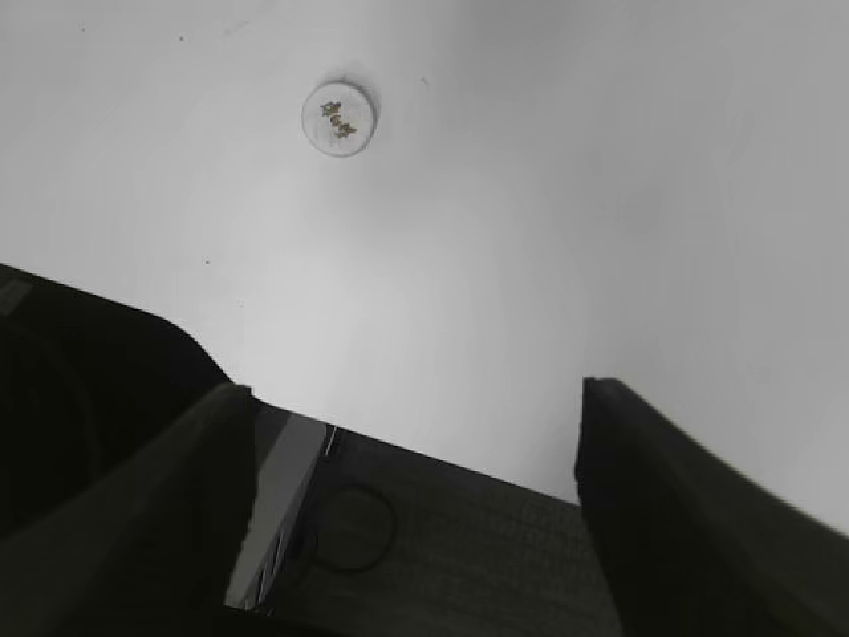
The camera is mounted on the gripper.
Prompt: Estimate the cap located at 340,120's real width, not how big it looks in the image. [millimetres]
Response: Around 29 mm.

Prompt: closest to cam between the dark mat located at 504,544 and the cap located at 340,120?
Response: The cap.

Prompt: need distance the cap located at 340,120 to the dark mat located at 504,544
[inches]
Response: Around 42.6 in.

